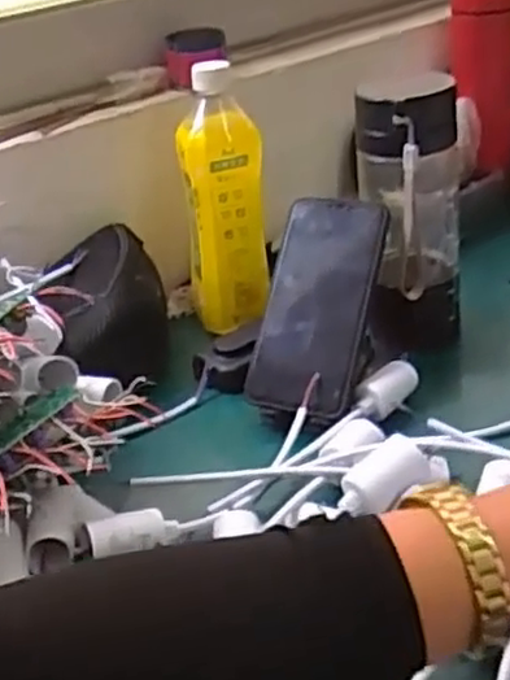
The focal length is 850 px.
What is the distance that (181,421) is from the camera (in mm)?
642

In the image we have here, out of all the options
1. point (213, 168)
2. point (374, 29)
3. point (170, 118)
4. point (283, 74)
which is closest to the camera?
point (213, 168)

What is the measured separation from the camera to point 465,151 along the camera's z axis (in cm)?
84.8

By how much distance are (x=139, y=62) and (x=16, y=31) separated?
0.11m

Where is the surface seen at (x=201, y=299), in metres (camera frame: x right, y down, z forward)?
(-0.046, -0.036, 0.733)

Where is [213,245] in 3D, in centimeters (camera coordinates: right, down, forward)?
(-3.4, -7.8, 69.7)

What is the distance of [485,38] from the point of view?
2.692ft

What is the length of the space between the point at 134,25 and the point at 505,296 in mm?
406

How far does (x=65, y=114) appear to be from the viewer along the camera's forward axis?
718 mm

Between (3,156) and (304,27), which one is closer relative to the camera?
(3,156)

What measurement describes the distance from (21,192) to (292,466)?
332 millimetres

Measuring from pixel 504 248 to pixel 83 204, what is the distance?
0.42 metres

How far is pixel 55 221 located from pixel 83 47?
154 millimetres

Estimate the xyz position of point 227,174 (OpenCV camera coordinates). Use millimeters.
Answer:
(-21, -129, 658)

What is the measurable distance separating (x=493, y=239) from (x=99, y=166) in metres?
0.40

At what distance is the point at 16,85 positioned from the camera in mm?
707

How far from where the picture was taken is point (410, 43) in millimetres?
835

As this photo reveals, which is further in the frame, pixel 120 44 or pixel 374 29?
pixel 374 29

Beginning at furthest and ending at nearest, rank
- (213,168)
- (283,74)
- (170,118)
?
(283,74) → (170,118) → (213,168)

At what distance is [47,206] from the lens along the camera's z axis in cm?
70.9

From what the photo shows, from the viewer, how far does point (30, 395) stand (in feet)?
1.65

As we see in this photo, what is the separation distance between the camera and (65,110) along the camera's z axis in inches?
28.46
